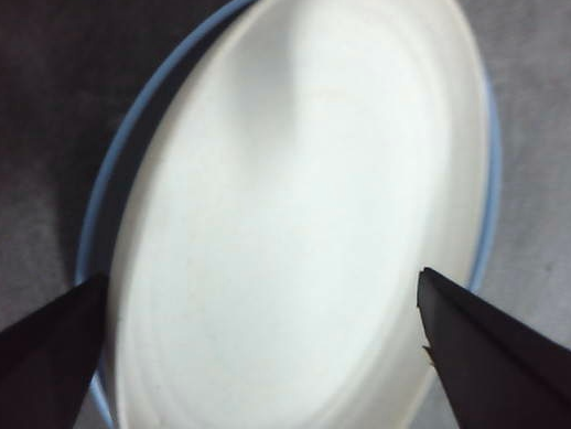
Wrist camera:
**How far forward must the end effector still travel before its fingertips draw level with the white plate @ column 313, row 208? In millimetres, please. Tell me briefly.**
Something like 73 millimetres.

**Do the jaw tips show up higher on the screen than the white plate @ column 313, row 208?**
No.

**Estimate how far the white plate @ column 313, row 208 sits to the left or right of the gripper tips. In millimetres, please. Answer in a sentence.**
It's 18 millimetres right.

